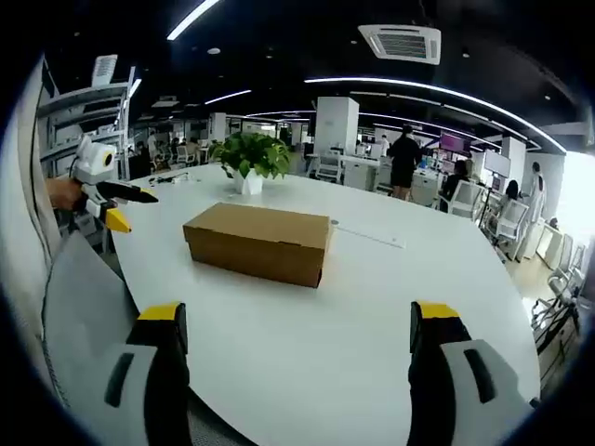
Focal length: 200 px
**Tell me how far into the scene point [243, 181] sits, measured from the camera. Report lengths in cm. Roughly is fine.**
86 centimetres.

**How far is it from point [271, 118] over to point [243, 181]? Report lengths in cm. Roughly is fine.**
558 centimetres.

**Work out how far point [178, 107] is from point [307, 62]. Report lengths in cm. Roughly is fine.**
456 centimetres.

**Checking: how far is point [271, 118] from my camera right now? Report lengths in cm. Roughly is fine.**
553 centimetres.

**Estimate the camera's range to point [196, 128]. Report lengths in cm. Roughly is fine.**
542 centimetres.

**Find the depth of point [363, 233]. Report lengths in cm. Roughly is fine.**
59 centimetres.

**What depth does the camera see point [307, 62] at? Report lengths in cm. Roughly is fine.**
291 centimetres.

